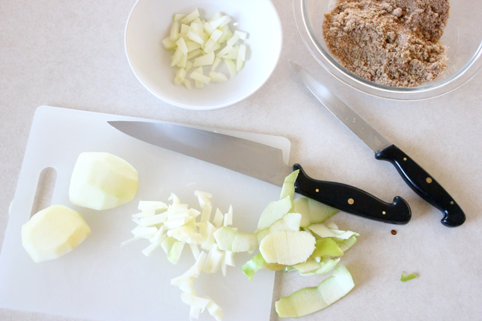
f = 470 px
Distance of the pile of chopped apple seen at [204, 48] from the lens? 50.1 cm
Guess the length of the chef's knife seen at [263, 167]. 33.5 cm
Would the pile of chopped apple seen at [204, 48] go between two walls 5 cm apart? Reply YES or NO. NO
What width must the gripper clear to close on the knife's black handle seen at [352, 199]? 2.7 cm
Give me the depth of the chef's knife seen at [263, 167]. 50.2 cm
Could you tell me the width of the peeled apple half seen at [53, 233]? 6.6 cm
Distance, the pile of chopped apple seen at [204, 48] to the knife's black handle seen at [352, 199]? 22.3 cm
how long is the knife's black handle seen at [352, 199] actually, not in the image 12.4 cm
